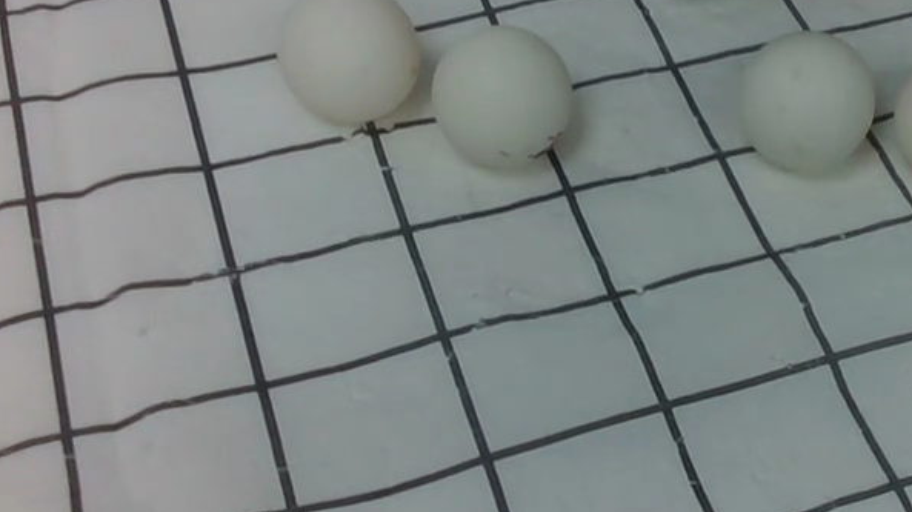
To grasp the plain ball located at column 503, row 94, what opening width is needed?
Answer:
0.040 m
